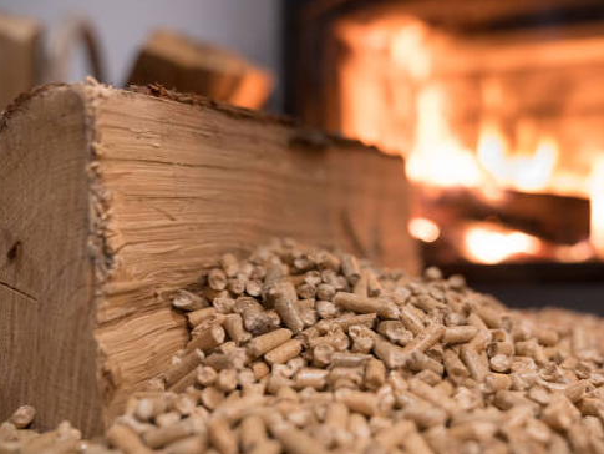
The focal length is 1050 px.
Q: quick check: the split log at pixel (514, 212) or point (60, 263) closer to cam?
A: point (60, 263)
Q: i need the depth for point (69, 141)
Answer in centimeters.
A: 75.2
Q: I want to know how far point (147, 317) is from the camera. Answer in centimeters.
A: 77.6
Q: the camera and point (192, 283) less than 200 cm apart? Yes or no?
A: Yes
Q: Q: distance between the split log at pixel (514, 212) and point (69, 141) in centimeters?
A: 61.2
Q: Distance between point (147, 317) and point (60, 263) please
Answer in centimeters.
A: 7.4
